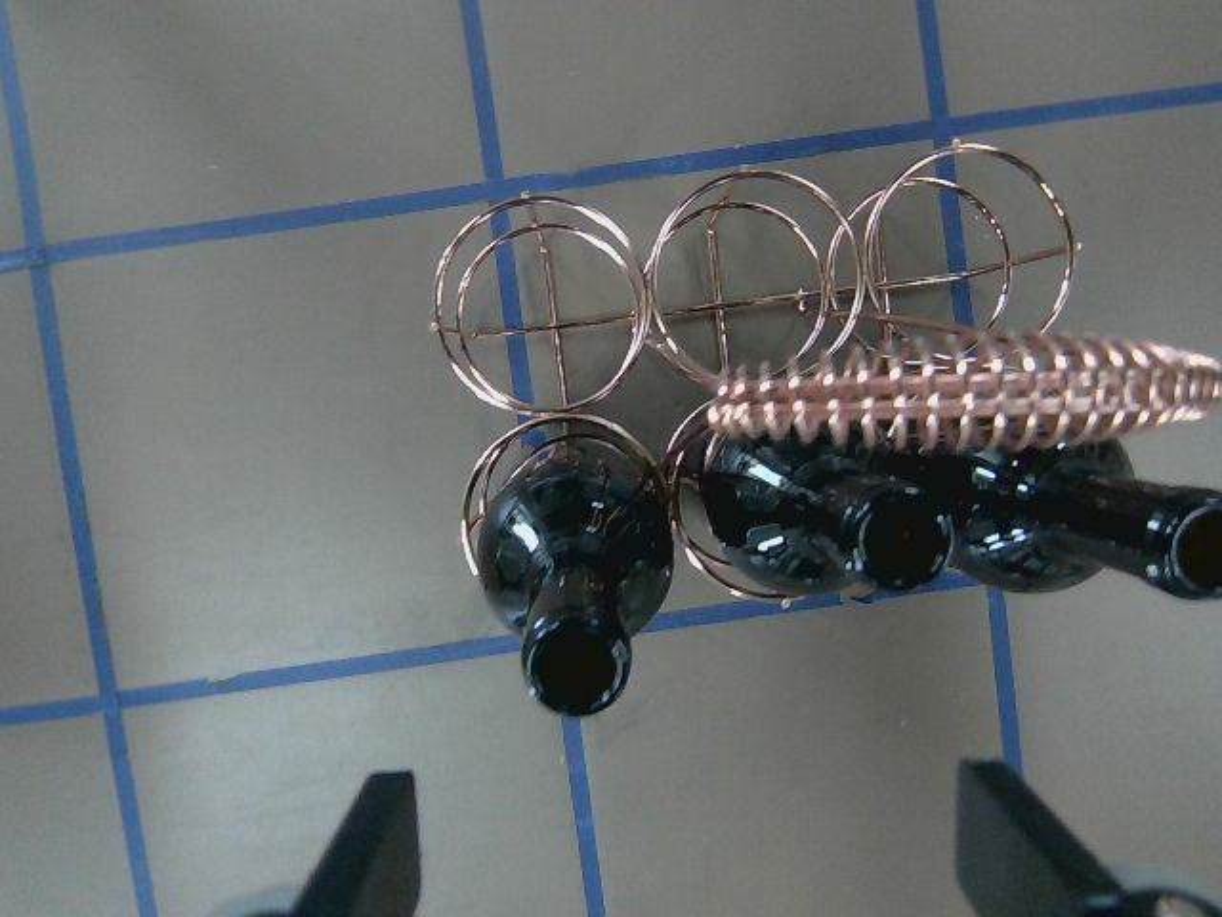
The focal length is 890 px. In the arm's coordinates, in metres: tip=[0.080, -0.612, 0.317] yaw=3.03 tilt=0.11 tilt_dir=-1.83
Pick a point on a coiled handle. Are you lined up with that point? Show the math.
Coiled handle: pixel (955, 396)
Where the gripper would land: (644, 622)
Offset right in the image ≈ 0.048 m
Offset up in the image ≈ 0.067 m
Image right, in the arm's axes = (cos(yaw), sin(yaw)) = (cos(3.03), sin(3.03)) = (-0.994, 0.111)
Image up, in the arm's axes = (-sin(yaw), cos(yaw)) = (-0.111, -0.994)
Move = offset right × image right + offset up × image up = 0.048 × (-0.994, 0.111) + 0.067 × (-0.111, -0.994) = (-0.055, -0.061) m
New position = tip + move = (0.080, -0.612) + (-0.055, -0.061) = (0.025, -0.673) m
Distance to move = √((-0.055)² + (-0.061)²) = 0.082 m
Lined up (within 0.02 m)? 0.082 ≥ 0.02, so no
